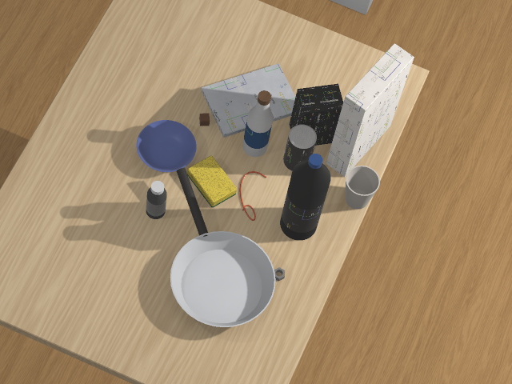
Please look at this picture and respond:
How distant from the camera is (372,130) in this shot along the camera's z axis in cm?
357.6

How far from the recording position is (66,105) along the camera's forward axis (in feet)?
12.019

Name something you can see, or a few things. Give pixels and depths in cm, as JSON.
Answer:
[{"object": "box", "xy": [318, 110], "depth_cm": 353.2}, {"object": "can", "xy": [299, 145], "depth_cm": 353.2}]

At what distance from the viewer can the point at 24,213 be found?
138.42 inches

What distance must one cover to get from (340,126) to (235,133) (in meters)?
0.304

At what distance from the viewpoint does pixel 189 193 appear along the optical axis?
351.1 cm

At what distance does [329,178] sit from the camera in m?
3.362

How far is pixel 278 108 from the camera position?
3701mm

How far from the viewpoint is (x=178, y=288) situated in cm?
344.2

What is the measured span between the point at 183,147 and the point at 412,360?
115.0 cm

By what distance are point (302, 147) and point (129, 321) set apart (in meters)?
0.571

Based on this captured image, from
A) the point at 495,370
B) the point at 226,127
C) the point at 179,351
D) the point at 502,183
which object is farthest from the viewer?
the point at 502,183

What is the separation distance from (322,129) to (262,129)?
16.5 cm

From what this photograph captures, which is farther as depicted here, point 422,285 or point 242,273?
point 422,285

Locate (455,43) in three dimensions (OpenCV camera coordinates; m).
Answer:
(0.650, -0.483, 4.931)

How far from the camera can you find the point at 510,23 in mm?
4990

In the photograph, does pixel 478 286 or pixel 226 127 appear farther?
pixel 478 286

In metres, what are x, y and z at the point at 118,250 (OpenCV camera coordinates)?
(-0.318, 0.136, 3.494)
